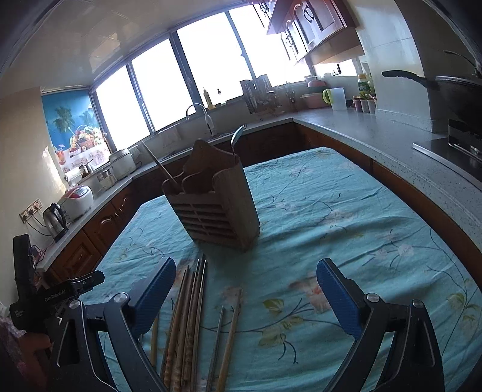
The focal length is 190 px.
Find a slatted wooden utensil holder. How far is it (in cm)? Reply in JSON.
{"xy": [214, 207], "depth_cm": 27.5}
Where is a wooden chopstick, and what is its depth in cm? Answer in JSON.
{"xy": [226, 353], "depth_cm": 16.0}
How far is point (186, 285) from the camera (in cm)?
27.8
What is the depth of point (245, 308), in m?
0.212
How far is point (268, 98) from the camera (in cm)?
141.1
